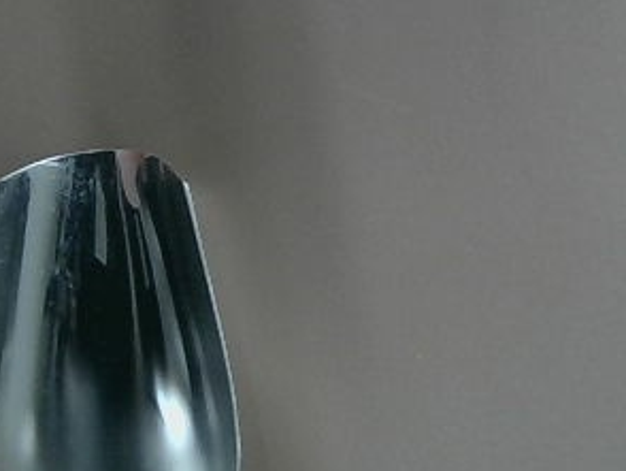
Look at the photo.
**200 mm — is the spot at pixel (526,226) closer than that to the camera?**
no

**460 mm — is the spot at pixel (192,367) closer than that to the camera?**
yes

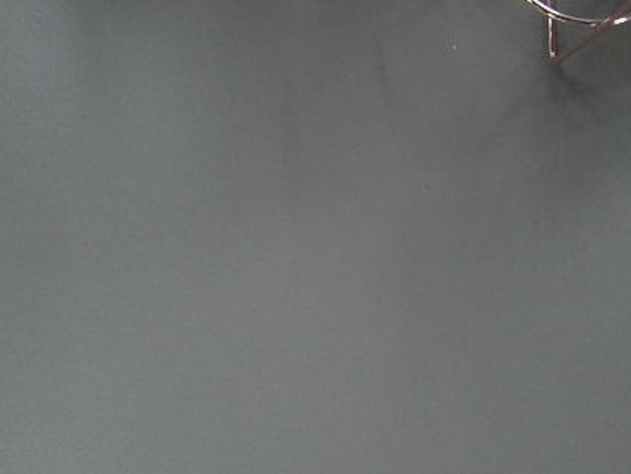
**810 mm — is the spot at pixel (439,96) closer than that to the camera?**
yes

**800 mm — is the spot at pixel (525,26) closer than that to the camera?**
yes

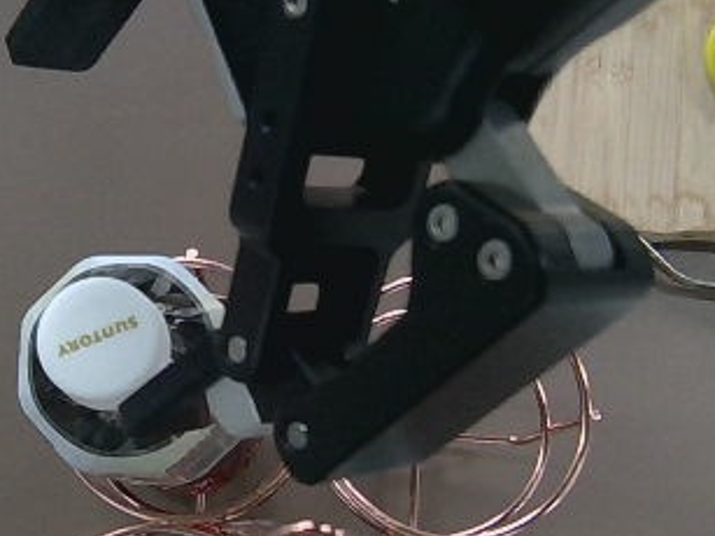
**200 mm — is the spot at pixel (441,36) closer than that to the camera?**
yes

**250 mm — is the spot at pixel (464,224) closer than that to the camera?**
yes

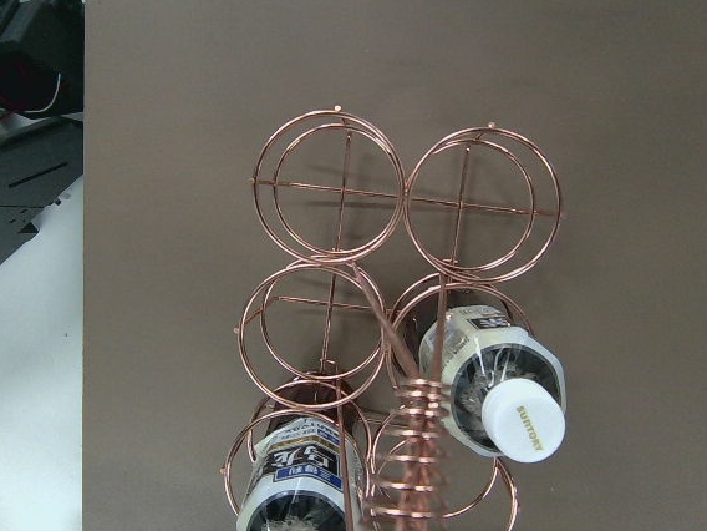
**380 mm — is the spot at pixel (64,470) closer than that to the camera?**
no

**600 mm — is the spot at pixel (359,380) closer than that to the camera?**
yes

